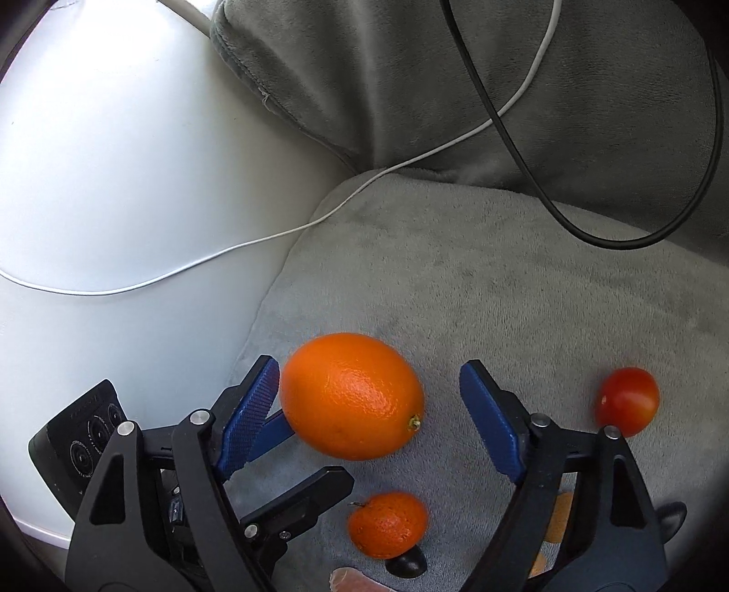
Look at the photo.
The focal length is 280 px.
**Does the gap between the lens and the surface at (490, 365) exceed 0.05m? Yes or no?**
Yes

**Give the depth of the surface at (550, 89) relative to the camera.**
0.085m

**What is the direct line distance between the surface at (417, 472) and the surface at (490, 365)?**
0.068m

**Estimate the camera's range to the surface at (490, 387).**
0.086m

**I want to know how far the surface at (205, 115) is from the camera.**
0.159m

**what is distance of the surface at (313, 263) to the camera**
0.225m

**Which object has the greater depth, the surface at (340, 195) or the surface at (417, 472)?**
The surface at (340, 195)

